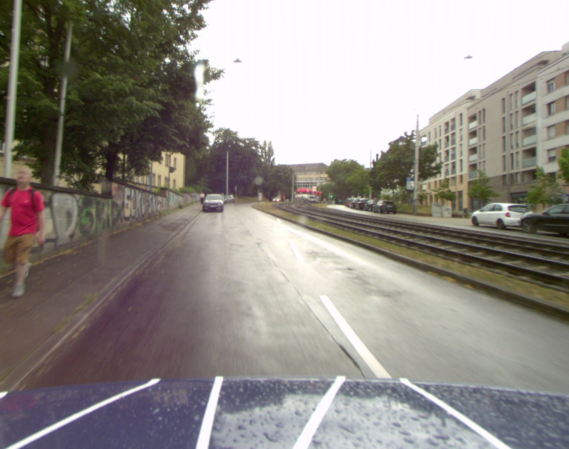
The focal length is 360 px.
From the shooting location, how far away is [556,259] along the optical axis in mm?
11487

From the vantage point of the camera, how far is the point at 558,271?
30.7 feet

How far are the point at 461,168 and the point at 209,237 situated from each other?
70.5 m

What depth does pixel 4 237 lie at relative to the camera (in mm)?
4330

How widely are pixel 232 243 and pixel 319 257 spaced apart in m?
3.33

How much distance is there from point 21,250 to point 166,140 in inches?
411

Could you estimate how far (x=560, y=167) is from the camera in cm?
2390

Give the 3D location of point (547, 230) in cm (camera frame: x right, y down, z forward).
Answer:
(1226, 18, 2014)

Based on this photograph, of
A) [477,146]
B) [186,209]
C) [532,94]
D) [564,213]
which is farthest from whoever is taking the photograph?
[477,146]

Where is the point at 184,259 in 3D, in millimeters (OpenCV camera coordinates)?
(-2628, 882, 8945)

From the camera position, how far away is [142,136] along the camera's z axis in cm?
1376

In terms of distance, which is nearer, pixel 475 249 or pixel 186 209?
pixel 475 249

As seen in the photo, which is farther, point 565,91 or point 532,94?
point 532,94

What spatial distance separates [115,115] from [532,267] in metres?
10.7

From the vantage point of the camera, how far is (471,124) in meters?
70.1

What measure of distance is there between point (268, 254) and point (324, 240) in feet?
14.3

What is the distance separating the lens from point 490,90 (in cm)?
6623

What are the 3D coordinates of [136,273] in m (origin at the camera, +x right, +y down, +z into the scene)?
(-2.94, 0.97, 6.71)

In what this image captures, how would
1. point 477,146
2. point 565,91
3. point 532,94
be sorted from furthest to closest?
point 477,146 > point 532,94 > point 565,91

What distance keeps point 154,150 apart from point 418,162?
109 ft

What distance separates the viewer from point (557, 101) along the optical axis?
160ft

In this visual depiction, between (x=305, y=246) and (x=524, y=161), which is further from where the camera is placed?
(x=524, y=161)

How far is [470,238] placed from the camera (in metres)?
17.2
